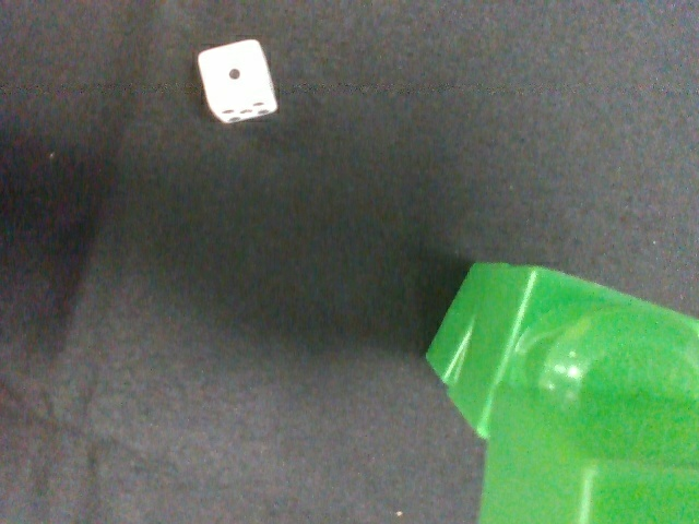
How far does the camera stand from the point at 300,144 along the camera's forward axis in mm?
190

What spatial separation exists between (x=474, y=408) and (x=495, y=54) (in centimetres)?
11.0

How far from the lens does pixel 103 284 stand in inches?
7.54

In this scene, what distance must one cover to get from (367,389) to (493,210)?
0.205 feet

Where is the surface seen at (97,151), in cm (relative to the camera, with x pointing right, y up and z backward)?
(-7.2, 3.2, -19.2)

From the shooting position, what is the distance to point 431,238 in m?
0.189

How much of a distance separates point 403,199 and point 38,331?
11.1 centimetres

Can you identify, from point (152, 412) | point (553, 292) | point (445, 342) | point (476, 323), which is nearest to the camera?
point (553, 292)

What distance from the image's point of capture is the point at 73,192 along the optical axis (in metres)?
0.192

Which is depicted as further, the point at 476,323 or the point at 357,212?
the point at 357,212

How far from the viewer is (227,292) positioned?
191 millimetres

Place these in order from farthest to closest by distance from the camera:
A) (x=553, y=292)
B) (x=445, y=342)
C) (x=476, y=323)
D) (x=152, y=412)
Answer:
(x=152, y=412) > (x=445, y=342) > (x=476, y=323) > (x=553, y=292)

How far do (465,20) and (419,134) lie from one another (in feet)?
0.114

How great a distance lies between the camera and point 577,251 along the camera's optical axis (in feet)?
0.617

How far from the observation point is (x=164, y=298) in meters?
0.191

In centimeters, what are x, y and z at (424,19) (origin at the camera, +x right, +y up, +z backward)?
(2.1, 6.9, -19.0)

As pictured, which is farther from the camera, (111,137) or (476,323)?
(111,137)

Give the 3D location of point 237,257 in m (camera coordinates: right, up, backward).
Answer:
(-0.033, 0.002, -0.191)

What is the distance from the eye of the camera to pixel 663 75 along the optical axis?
188 mm

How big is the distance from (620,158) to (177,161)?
0.126m

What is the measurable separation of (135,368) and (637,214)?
0.487 ft

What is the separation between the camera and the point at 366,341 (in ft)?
0.622

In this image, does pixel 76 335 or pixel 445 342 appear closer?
pixel 445 342
